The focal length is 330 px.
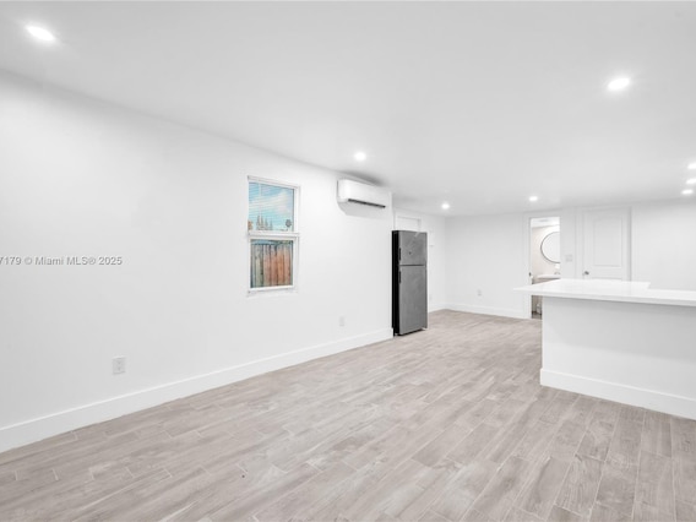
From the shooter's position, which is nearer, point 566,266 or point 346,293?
point 346,293

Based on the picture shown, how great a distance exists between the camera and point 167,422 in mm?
2446

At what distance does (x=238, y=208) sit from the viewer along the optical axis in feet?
10.7

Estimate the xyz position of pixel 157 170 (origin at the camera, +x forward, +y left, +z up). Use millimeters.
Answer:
(2747, 1545, 733)

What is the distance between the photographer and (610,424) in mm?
2358

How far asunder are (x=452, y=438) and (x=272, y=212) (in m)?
2.67

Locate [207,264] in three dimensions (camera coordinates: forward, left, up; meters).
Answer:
(3.04, 1.26, -0.03)

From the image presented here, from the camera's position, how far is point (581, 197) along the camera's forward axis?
5421 mm

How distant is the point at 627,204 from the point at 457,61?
5.96m

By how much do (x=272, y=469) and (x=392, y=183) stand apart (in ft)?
12.5

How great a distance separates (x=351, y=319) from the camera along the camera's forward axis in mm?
4391

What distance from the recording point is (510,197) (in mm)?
5530

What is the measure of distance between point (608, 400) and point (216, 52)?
3.86 m

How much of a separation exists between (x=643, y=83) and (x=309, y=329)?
3.52 meters

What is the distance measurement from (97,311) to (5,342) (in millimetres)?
478

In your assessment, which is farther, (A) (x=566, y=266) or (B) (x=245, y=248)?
(A) (x=566, y=266)

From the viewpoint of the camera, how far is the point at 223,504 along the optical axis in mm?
1626

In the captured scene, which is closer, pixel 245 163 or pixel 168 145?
pixel 168 145

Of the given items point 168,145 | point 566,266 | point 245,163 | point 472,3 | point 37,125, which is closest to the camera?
point 472,3

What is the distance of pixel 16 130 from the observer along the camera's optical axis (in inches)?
85.1

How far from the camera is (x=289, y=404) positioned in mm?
2711

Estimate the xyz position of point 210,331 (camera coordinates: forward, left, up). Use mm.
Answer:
(3052, 1246, -638)

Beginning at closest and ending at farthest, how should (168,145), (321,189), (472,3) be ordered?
(472,3)
(168,145)
(321,189)
